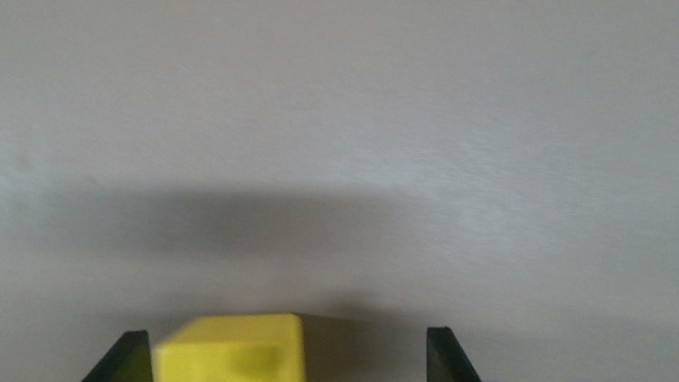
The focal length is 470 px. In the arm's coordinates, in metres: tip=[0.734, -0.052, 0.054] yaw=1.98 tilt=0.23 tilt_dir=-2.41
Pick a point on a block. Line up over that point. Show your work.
Block: at (229, 372)
Going straight down, the gripper lands at: (306, 309)
Offset right in the picture ≈ -0.025 m
Offset up in the picture ≈ -0.015 m
Picture right, in the arm's axes = (cos(yaw), sin(yaw)) = (cos(1.98), sin(1.98)) = (-0.398, 0.917)
Picture up, in the arm's axes = (-sin(yaw), cos(yaw)) = (-0.917, -0.398)
Move = offset right × picture right + offset up × picture up = -0.025 × (-0.398, 0.917) + (-0.015) × (-0.917, -0.398) = (0.024, -0.017) m
Target = tip + move = (0.734, -0.052) + (0.024, -0.017) = (0.758, -0.069) m
Length of the move = √(0.024² + (-0.017)²) = 0.029 m
Already lined up (within 0.02 m)? 0.029 ≥ 0.02, so no
